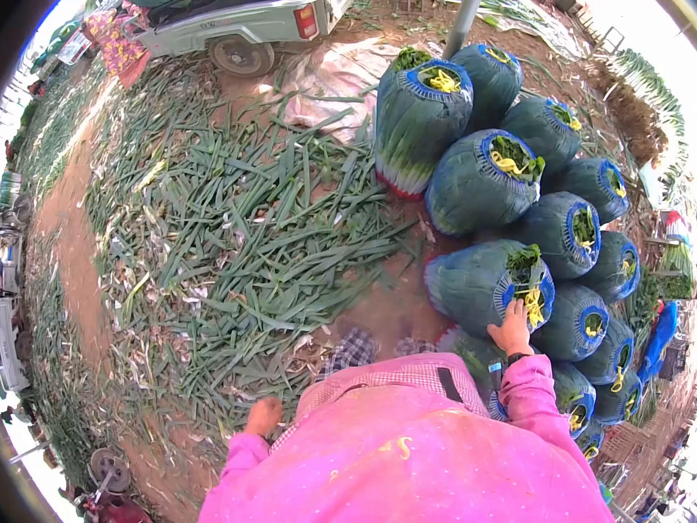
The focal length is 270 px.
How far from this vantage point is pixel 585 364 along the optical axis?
0.61m

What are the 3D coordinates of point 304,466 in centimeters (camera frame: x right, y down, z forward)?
(-4.9, 20.2, 20.7)

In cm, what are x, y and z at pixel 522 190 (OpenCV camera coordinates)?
(42.7, -18.2, 54.7)

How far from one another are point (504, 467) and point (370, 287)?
1.09 metres

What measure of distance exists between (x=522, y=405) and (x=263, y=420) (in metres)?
0.51

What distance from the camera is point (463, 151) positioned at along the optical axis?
61.6cm

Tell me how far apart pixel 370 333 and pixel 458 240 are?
58.4cm

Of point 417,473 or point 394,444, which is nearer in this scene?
point 417,473

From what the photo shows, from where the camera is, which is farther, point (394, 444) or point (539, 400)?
point (539, 400)

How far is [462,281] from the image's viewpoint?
0.65 m

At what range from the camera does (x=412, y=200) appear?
1232mm

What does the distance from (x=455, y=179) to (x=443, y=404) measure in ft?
1.83

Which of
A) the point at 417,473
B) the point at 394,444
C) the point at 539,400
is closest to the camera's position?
the point at 417,473

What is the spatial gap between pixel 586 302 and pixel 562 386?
0.881 feet

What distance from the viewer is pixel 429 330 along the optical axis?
1.22 meters

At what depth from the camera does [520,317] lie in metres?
0.50

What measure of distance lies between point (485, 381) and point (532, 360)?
27.3 centimetres

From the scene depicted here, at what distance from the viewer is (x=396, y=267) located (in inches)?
49.64

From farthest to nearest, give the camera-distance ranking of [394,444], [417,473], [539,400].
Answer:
[539,400]
[394,444]
[417,473]

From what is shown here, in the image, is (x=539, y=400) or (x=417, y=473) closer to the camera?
(x=417, y=473)

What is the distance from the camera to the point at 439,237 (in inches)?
47.99

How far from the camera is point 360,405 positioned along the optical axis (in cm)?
33.9

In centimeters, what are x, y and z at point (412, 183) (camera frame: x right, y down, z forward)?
(27.3, -33.9, 110.1)
